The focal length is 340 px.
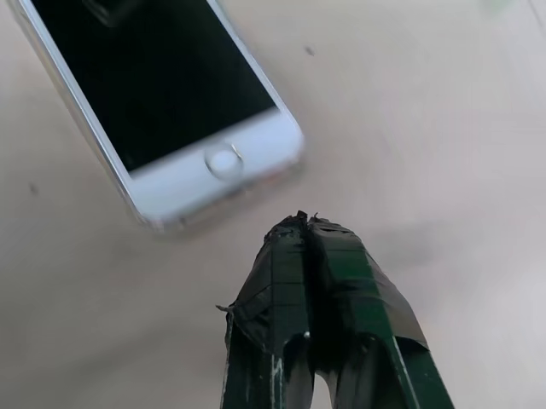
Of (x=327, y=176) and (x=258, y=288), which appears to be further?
(x=327, y=176)

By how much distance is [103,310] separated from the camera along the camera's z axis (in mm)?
92

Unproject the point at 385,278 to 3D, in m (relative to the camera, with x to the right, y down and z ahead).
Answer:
(0.024, 0.015, 0.068)

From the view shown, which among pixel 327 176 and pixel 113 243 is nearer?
pixel 113 243

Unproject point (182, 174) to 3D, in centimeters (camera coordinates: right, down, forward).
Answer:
(-2.7, -0.9, 10.5)

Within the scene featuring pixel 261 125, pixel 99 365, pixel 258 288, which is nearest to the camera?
pixel 258 288

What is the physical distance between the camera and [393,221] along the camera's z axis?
0.124 metres

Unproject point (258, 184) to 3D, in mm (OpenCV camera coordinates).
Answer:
(-4, -7, 112)

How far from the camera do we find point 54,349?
0.088m

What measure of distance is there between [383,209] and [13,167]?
0.395 ft

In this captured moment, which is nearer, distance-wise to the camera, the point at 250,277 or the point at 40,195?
the point at 250,277

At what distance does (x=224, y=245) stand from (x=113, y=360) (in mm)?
43

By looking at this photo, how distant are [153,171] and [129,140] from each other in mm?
12

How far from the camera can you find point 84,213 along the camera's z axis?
3.87 inches

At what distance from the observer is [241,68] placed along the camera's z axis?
0.389ft

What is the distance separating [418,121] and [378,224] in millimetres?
50

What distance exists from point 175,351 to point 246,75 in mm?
91

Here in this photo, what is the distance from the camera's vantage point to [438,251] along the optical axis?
4.92 inches

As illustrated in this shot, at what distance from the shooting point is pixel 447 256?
0.125 meters

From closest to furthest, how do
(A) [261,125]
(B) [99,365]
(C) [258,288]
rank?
(C) [258,288] < (B) [99,365] < (A) [261,125]

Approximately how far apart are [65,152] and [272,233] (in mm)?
68

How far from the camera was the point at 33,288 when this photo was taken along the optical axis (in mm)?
91

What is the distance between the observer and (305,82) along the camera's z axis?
127mm
